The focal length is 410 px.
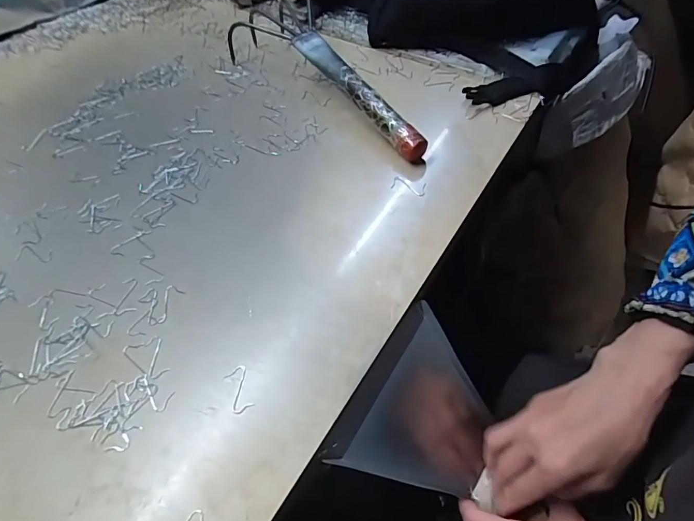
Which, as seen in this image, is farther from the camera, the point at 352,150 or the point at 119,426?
the point at 352,150

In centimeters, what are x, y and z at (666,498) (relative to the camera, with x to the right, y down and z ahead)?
(18.4, 13.7, 21.8)

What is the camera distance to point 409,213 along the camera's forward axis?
0.388 m

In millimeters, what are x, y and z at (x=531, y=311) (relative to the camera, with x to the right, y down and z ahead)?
(407, 113, 871)

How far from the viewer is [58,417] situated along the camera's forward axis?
0.316 meters

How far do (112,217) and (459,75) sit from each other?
0.415 meters

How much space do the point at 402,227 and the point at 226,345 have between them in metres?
0.184

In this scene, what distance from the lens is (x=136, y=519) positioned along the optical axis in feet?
0.892

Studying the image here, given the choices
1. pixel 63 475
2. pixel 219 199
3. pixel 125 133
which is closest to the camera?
pixel 63 475

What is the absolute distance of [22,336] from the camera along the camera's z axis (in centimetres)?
36.0

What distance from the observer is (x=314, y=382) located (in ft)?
1.018

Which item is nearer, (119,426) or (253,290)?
(119,426)

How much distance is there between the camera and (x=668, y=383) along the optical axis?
26.6 cm

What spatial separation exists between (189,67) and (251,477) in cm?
50.4

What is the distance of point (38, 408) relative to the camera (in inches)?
12.66

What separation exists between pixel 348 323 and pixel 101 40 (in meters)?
0.575

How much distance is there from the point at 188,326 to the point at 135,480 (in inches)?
4.51

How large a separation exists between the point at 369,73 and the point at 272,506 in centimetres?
47.1

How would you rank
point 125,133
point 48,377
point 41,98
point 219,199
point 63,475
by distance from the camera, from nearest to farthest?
point 63,475 < point 48,377 < point 219,199 < point 125,133 < point 41,98

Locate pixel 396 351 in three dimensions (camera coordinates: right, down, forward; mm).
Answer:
(43, 76, 339)

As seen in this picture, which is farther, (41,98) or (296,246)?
(41,98)

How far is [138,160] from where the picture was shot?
0.470 metres

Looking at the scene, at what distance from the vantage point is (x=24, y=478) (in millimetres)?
293
